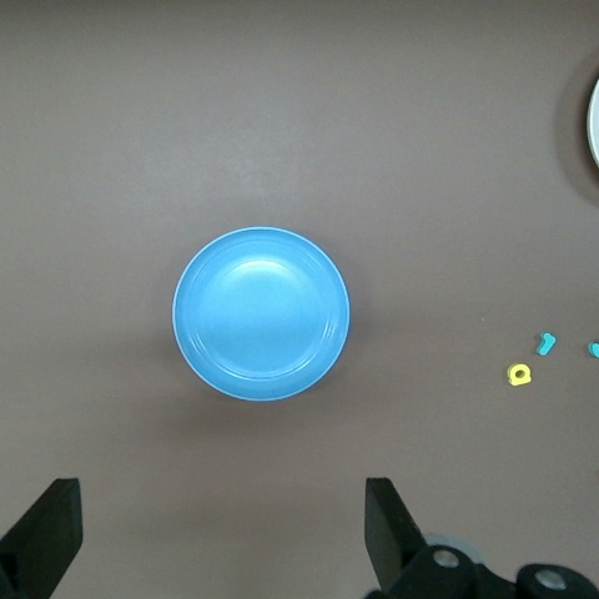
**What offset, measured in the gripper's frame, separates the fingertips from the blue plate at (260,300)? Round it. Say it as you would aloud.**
two centimetres to the right, then three centimetres up, then forty centimetres forward

